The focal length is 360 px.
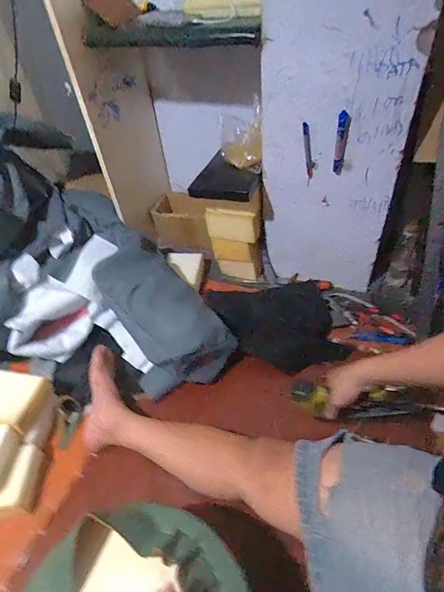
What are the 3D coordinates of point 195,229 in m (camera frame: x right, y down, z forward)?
(-0.088, -0.216, 1.190)

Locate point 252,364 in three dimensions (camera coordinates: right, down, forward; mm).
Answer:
(74, 166, 881)

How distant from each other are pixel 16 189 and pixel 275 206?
0.719m

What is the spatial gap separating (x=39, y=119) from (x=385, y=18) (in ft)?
3.370

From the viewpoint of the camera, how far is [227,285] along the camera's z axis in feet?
3.795

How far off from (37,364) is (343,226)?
88.0 centimetres

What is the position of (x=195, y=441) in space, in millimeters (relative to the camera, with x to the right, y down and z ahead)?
(-53, 287, 717)

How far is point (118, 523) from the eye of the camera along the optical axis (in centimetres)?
54.2

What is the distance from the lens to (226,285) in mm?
1160

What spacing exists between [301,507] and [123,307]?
608mm

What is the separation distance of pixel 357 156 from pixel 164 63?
1.852 ft

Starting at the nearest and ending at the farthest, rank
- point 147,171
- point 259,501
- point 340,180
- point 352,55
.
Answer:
point 259,501, point 352,55, point 340,180, point 147,171

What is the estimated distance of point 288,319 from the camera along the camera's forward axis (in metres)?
0.966

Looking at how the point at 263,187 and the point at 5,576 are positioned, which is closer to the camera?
the point at 5,576

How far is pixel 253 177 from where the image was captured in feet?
3.004

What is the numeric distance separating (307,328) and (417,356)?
43.2 cm

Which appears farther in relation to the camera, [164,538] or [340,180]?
[340,180]

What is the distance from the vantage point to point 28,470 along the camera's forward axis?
75.2 centimetres

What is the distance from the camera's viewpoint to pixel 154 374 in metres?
0.883

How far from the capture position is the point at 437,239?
97.5cm

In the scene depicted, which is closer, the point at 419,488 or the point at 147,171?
the point at 419,488

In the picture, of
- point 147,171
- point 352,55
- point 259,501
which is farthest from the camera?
point 147,171

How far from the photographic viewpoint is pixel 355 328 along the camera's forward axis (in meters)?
0.953
